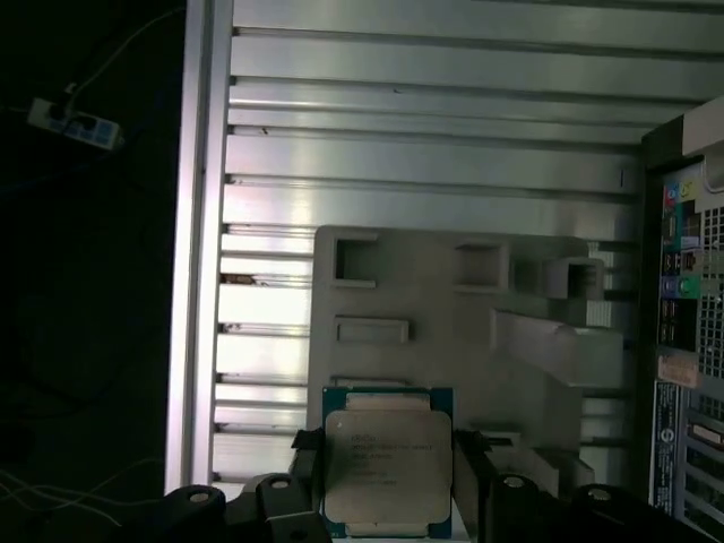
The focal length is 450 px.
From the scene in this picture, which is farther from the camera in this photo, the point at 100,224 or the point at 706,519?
the point at 100,224

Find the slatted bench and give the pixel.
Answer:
[430, 147]

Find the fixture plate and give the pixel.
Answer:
(454, 304)

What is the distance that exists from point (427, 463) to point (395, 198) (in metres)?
0.244

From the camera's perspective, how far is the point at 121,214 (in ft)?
3.762

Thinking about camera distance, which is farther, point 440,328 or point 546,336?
point 440,328

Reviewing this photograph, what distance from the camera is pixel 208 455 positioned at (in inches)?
13.98

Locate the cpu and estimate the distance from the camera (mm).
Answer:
(388, 481), 145 mm

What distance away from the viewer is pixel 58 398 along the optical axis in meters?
1.150

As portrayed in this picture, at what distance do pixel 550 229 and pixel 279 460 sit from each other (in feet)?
0.934

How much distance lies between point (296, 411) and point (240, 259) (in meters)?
0.129

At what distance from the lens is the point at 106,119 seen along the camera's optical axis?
1147 mm

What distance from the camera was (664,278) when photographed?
0.335m

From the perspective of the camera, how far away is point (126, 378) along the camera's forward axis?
115.3cm

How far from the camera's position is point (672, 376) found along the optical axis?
32.3cm

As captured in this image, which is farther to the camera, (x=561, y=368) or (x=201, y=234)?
(x=201, y=234)

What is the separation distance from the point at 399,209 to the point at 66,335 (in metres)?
1.141

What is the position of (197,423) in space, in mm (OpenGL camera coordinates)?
(-131, -117, -354)

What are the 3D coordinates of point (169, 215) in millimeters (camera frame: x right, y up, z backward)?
(-499, 159, -1153)

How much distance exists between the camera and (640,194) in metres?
0.358
